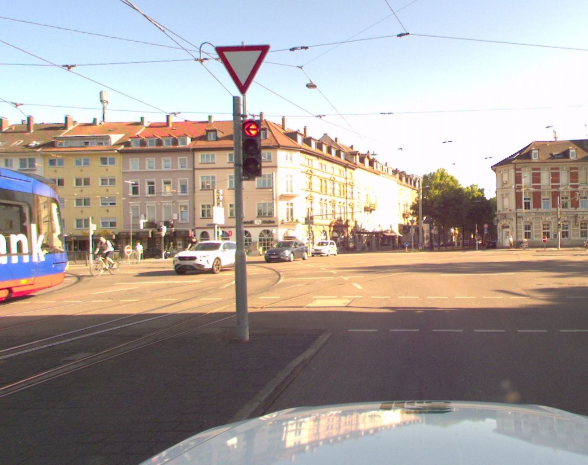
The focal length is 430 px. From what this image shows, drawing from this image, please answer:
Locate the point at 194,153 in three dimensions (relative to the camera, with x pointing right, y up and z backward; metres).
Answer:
(-12.31, 10.41, -64.02)

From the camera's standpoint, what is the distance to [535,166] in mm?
51064

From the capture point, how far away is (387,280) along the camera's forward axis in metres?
14.6

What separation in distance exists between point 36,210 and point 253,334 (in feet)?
29.0

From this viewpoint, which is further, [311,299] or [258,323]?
[311,299]

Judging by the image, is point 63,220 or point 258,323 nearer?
point 258,323

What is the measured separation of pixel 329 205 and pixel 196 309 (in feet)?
196

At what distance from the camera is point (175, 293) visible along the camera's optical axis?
13.8m

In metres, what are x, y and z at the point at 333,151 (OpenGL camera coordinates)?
(7.13, 13.32, -73.69)

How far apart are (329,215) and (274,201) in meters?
7.41

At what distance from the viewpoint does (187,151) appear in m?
64.1

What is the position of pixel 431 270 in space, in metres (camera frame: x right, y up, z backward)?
(5.94, -1.63, -17.91)

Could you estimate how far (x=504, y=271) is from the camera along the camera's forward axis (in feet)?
53.0

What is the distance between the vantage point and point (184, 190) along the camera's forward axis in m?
64.9

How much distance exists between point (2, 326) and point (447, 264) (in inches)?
689

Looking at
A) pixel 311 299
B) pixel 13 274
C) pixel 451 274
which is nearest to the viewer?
pixel 311 299

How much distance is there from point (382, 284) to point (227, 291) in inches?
178

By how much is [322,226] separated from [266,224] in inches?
382

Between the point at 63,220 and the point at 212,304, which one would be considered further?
the point at 63,220

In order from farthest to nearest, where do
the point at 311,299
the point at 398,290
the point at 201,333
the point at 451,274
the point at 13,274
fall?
the point at 451,274 → the point at 13,274 → the point at 398,290 → the point at 311,299 → the point at 201,333

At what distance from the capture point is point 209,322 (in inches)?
327

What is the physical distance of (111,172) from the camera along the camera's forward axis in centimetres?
6710

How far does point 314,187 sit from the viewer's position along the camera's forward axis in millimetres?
65020
